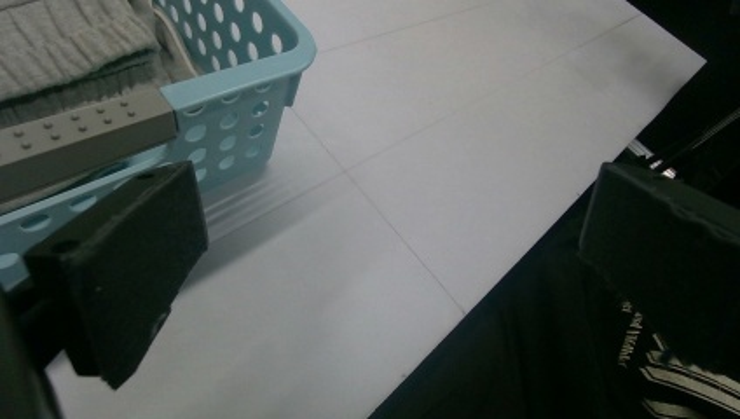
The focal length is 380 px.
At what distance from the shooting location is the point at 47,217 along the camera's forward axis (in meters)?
0.13

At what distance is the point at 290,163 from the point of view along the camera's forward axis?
22.1 cm

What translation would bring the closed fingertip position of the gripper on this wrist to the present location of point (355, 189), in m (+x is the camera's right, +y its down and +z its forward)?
(-0.014, -0.007, 0.118)

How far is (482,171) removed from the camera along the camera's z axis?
10.56 inches

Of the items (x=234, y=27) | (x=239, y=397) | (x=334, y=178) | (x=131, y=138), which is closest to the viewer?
(x=131, y=138)

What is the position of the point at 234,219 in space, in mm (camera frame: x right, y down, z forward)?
(-69, 5, 193)

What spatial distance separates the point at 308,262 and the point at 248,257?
0.03 m

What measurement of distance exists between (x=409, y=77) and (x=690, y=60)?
437mm

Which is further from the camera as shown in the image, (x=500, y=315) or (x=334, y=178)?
(x=500, y=315)

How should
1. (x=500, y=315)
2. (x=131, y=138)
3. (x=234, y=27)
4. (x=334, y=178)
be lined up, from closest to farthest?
(x=131, y=138) → (x=234, y=27) → (x=334, y=178) → (x=500, y=315)

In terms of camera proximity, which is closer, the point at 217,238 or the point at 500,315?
the point at 217,238

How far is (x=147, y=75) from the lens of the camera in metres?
0.19

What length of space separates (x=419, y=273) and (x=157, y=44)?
0.18 m

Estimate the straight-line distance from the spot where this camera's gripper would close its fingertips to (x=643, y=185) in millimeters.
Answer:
60

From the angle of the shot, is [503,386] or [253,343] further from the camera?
[503,386]

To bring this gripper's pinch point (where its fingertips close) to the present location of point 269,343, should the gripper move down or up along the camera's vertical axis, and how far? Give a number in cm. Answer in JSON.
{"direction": "down", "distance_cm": 6.4}

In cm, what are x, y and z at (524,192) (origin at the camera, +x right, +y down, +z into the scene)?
(11.1, -1.2, 27.2)

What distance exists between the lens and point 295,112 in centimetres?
24.1

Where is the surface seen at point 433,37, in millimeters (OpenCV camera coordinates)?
(56, -153, 335)

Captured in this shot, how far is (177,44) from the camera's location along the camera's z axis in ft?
0.70

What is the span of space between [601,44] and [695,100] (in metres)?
0.74

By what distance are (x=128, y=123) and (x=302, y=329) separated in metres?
0.11

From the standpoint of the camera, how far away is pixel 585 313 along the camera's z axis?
27.4cm

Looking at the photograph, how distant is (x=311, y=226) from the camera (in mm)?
205

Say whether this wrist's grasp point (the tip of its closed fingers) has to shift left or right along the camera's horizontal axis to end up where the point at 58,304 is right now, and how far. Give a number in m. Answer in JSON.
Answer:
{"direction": "left", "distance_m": 0.048}

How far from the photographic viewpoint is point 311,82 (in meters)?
0.26

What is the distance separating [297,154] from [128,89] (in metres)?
0.09
